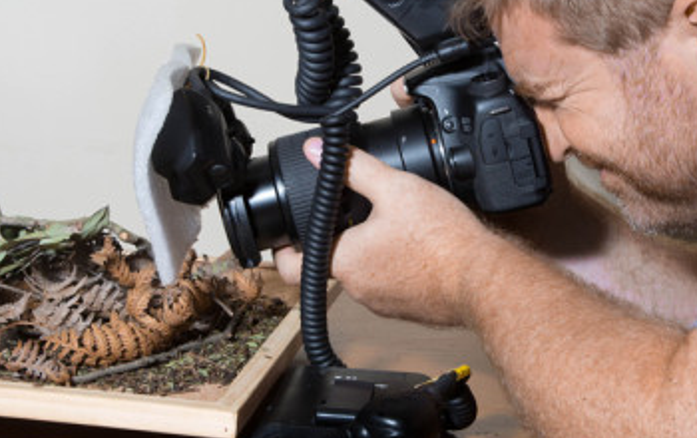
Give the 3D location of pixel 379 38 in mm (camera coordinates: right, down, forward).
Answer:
(58, -341, 1913)

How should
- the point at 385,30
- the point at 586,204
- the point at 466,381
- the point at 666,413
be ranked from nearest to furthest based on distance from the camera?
1. the point at 666,413
2. the point at 466,381
3. the point at 586,204
4. the point at 385,30

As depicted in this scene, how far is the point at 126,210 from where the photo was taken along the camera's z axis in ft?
7.02

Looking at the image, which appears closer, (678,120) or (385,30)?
(678,120)

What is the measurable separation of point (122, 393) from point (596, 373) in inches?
14.4

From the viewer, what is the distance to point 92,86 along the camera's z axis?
78.8 inches

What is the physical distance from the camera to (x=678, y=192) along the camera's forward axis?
0.86 m

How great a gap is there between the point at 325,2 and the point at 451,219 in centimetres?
22

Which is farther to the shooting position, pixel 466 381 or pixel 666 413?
pixel 466 381

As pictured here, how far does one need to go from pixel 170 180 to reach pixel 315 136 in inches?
5.5

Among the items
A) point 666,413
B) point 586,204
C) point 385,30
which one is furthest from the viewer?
point 385,30

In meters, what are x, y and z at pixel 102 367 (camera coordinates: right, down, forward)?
(-0.21, 0.13, 0.88)

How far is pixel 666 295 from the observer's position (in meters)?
1.12

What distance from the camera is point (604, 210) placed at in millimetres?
1151

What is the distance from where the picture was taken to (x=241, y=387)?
0.83m

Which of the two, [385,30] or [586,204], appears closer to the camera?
[586,204]

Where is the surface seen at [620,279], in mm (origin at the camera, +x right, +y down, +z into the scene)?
(299, 66, 1123)

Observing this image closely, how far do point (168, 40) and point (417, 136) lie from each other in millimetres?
1159

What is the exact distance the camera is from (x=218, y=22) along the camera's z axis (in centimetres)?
195

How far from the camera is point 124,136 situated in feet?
6.70

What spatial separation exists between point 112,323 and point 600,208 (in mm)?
565

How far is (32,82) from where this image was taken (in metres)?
2.01

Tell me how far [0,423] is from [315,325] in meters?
0.28
